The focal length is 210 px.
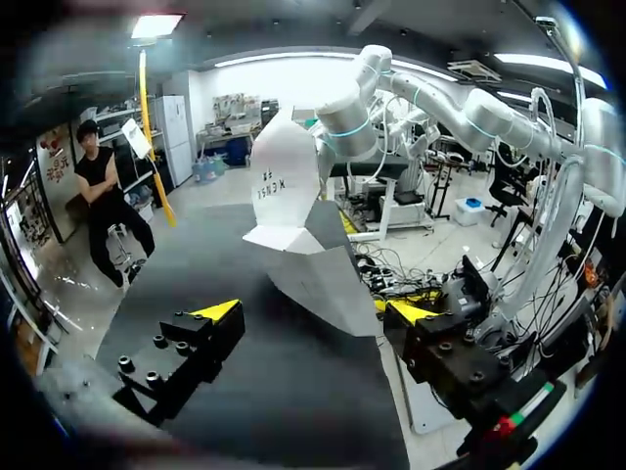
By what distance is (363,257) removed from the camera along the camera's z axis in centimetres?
165.6

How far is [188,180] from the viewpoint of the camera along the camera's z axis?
3824 millimetres

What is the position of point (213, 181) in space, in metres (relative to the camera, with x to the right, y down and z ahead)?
(-1.946, -0.930, 3.574)

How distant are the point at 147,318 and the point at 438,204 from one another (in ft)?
9.717

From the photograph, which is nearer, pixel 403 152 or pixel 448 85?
pixel 403 152

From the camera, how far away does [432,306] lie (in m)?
1.067

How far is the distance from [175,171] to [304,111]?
3130mm

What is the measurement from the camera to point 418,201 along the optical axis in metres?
1.843

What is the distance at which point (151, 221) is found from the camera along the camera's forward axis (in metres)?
2.410

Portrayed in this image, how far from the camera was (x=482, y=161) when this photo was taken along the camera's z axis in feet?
14.429

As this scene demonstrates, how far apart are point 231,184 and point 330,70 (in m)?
3.450

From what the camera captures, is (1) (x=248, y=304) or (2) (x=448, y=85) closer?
(1) (x=248, y=304)

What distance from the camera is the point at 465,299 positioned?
2.794 ft

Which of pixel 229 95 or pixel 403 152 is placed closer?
pixel 403 152

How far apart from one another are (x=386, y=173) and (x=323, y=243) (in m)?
1.081

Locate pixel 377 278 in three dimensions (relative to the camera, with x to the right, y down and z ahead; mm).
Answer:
(450, 351, 1419)

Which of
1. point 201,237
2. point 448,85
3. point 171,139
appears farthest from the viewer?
point 448,85

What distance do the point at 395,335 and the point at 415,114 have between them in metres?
1.531

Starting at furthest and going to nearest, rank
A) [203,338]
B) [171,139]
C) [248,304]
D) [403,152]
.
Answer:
[171,139] > [403,152] > [248,304] > [203,338]

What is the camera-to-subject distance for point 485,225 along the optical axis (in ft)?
6.755

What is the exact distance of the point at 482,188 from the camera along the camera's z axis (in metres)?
3.300

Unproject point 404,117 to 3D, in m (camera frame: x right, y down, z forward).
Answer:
(0.633, -0.791, 1.208)

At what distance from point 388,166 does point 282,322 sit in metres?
1.357
